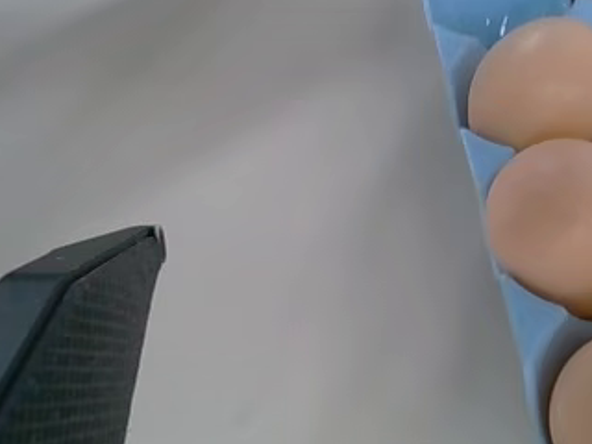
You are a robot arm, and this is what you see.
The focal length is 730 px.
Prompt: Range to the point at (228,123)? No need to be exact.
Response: 25 cm

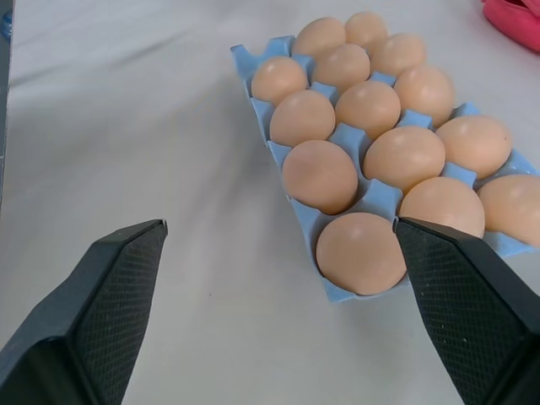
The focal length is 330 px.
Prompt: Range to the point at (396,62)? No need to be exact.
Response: 24 cm

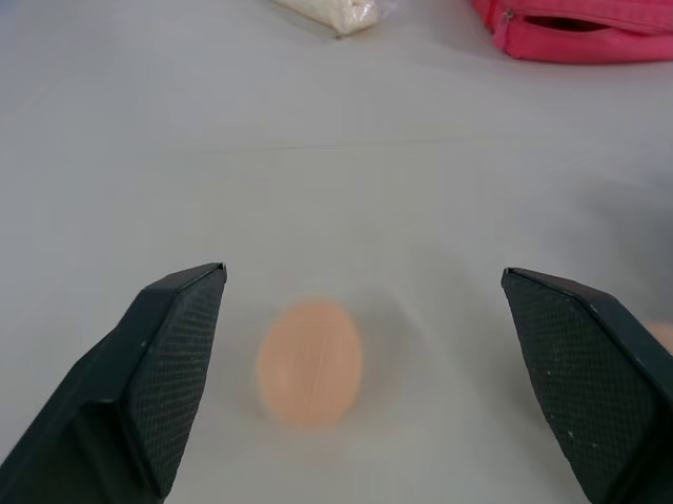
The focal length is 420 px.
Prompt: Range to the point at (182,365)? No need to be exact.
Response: 7 cm

